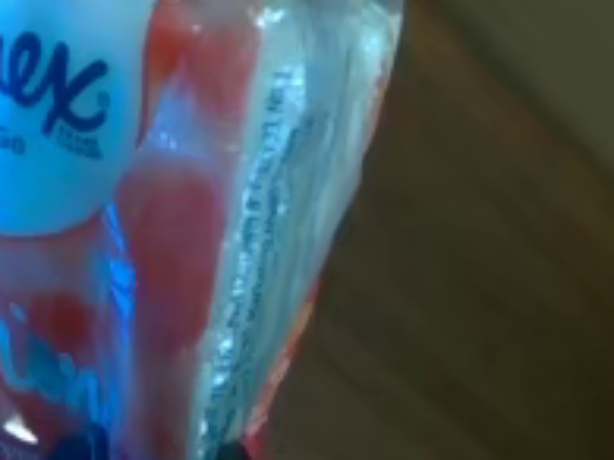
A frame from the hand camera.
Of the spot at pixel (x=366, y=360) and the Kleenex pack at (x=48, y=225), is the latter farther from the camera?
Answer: No
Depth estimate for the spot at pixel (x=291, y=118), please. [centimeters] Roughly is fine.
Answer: It's about 8 cm away.
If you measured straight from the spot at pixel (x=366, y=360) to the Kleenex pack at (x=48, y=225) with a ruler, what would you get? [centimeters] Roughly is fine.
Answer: 23 cm or so.
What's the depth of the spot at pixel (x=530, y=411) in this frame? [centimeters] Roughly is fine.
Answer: Close to 38 cm.
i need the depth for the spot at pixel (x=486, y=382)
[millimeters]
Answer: 357 mm, roughly.
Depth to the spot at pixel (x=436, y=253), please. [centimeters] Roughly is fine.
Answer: Looks like 33 cm.
